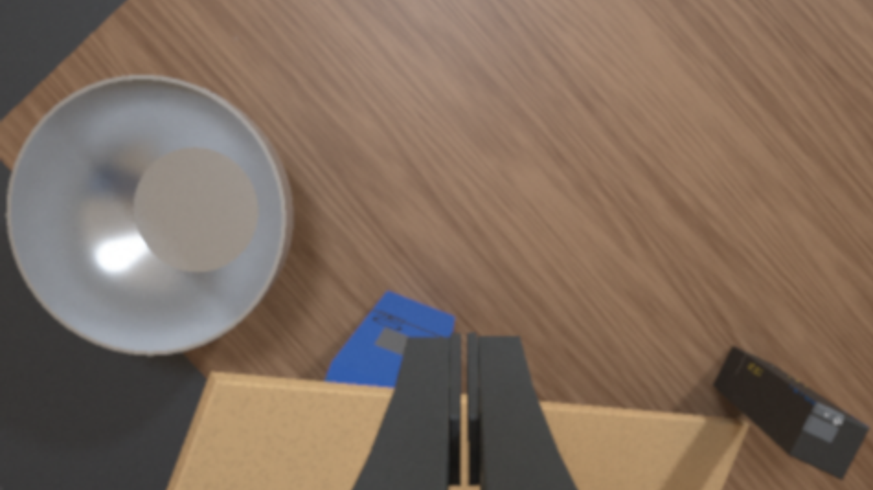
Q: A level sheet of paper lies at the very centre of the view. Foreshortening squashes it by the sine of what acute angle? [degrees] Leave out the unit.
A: 83
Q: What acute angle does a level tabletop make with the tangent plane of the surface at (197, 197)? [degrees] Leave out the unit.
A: 0
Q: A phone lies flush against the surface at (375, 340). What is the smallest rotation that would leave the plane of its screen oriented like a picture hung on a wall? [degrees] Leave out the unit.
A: 0
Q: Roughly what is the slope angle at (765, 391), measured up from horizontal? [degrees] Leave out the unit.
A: 90
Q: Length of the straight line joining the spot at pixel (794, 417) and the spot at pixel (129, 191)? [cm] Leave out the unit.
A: 27.1
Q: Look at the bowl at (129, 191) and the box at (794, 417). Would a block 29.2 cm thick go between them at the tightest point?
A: no
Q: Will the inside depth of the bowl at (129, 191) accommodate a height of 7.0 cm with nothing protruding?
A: no
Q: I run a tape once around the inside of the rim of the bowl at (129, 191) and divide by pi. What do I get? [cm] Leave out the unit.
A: 9.9
